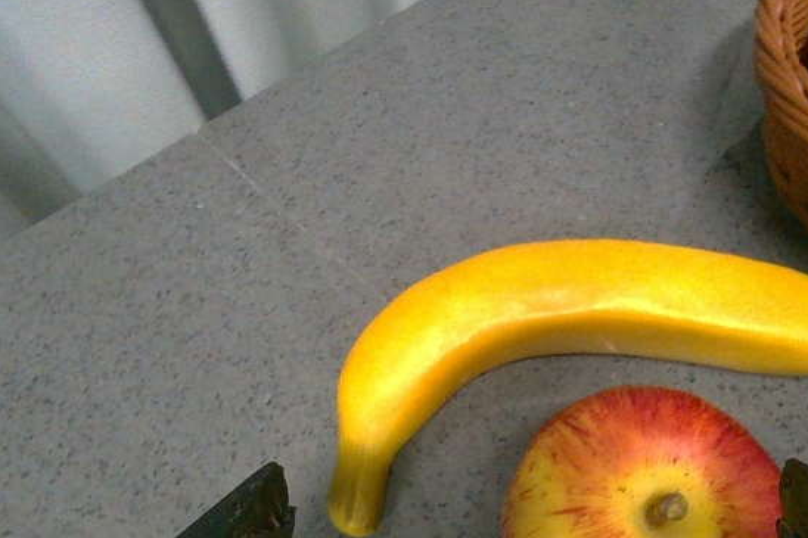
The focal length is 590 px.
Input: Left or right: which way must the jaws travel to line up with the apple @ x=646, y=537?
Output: right
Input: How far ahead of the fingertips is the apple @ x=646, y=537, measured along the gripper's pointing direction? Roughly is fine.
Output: 1 centimetre
